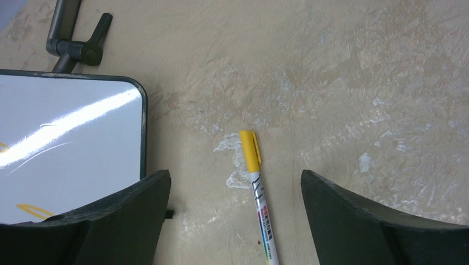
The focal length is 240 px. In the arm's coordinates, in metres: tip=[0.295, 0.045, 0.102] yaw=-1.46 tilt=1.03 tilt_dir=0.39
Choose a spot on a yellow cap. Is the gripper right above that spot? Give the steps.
Yellow cap: at (253, 160)
Going straight down, the gripper lands at: (275, 176)
Gap right in the picture ≈ -0.020 m
Gap up in the picture ≈ 0.014 m
Picture right, in the arm's axes = (cos(yaw), sin(yaw)) = (cos(-1.46), sin(-1.46)) = (0.111, -0.994)
Picture up, in the arm's axes = (-sin(yaw), cos(yaw)) = (0.994, 0.111)
Move = gap right × picture right + gap up × picture up = -0.020 × (0.111, -0.994) + 0.014 × (0.994, 0.111) = (0.012, 0.021) m
Target = tip + move = (0.295, 0.045) + (0.012, 0.021) = (0.307, 0.066) m
Distance to move = √(0.012² + 0.021²) = 0.024 m
Lined up (within 0.02 m)? 0.024 ≥ 0.02, so no
